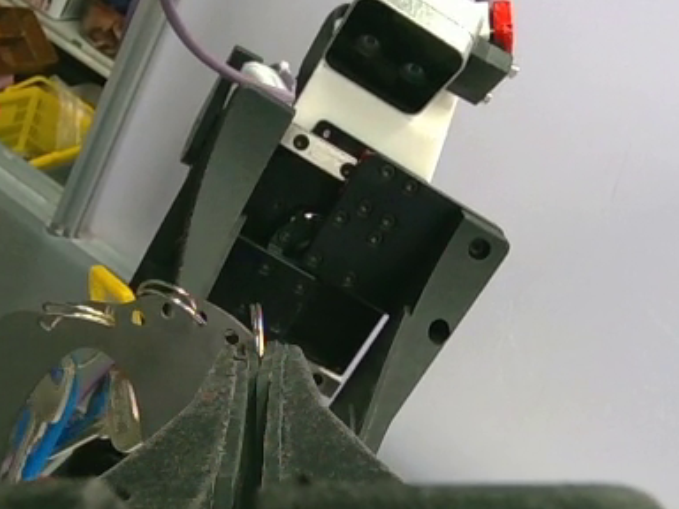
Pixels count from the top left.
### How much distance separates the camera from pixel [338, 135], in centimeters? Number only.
25.3

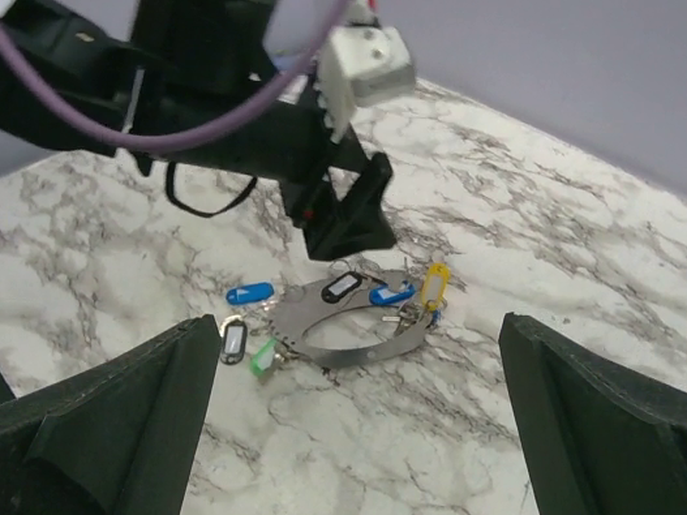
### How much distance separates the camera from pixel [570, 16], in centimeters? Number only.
63.4

